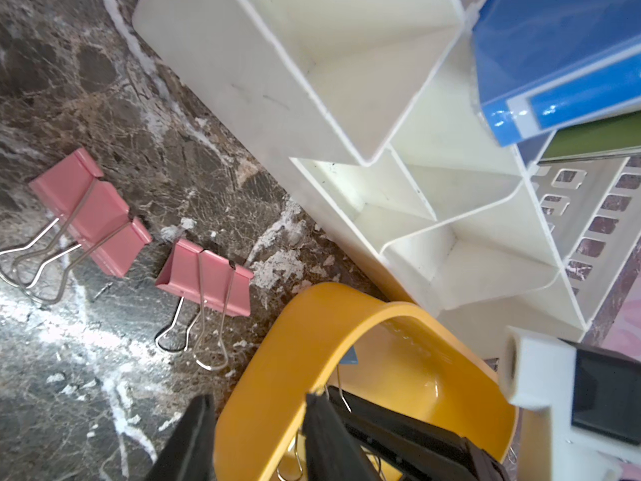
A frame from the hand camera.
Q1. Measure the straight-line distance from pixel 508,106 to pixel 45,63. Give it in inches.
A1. Just about 6.7 in.

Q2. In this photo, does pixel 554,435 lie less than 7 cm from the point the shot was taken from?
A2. No.

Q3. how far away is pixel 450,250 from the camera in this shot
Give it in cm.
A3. Looks like 27.2 cm.

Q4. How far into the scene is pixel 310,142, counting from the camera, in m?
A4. It's about 0.123 m away.

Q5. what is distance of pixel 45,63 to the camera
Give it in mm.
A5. Roughly 117 mm from the viewpoint.

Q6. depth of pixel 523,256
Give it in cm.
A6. I'd say 23.9 cm.

